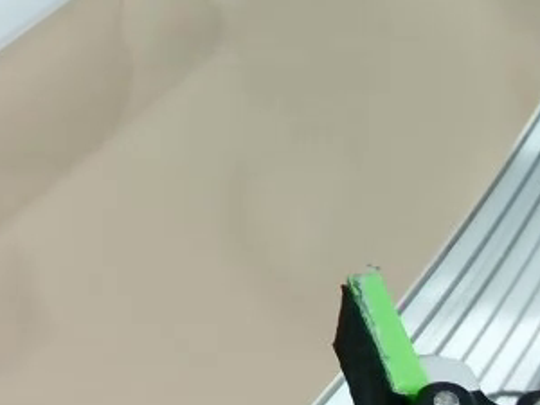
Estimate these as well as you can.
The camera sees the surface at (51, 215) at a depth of four hundred twenty-six millimetres.
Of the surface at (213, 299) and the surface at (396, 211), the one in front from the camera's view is the surface at (213, 299).
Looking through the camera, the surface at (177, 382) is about four hundred sixteen millimetres away.
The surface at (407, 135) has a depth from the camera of five hundred forty-five millimetres.
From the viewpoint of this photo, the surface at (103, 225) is four hundred thirty-five millimetres away.
